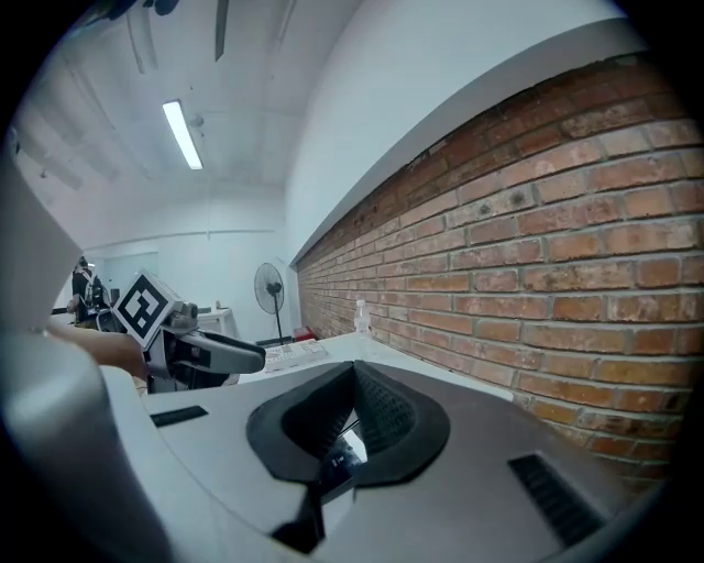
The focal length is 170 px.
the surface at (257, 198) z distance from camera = 280.0 centimeters
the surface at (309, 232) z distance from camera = 127.4 centimeters
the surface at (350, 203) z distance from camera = 77.0 centimeters
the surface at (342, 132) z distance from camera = 64.7 centimeters
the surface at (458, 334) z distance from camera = 41.5 centimeters
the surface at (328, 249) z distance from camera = 134.2 centimeters
